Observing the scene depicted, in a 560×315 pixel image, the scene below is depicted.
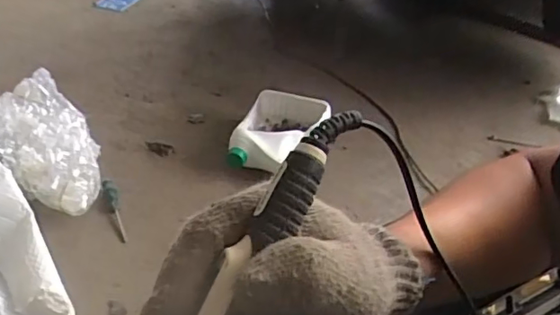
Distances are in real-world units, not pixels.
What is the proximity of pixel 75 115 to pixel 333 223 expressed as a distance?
4.159 ft

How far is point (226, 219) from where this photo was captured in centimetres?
23.4

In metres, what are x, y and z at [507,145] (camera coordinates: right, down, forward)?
(0.656, -0.034, 1.648)

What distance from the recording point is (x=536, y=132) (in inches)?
67.77

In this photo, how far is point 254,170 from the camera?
1.429 meters

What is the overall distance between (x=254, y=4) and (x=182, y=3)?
13.46 inches

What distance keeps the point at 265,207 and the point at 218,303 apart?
0.044 metres

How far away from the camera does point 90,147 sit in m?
1.292

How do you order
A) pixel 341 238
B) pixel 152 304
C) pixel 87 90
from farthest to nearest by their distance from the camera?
pixel 87 90 → pixel 341 238 → pixel 152 304

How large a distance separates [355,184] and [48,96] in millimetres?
885

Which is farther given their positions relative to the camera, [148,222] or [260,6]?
[260,6]

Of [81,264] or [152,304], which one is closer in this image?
[152,304]

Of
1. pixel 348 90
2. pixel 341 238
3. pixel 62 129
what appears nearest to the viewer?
pixel 341 238

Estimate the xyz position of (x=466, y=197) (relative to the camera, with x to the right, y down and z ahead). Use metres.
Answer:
(0.128, 0.028, 0.391)

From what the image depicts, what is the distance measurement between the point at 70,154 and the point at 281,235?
111.0 cm

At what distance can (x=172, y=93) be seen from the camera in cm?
175.7

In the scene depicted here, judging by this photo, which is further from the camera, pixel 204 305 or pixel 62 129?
pixel 62 129

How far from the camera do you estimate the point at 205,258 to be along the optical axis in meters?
0.223

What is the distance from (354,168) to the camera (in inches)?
57.16

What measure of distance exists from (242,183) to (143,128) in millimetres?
321

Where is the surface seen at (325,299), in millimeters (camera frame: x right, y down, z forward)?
(18, 55, 216)

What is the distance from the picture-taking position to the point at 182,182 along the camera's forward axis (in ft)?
4.492

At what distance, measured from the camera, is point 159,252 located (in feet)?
3.718
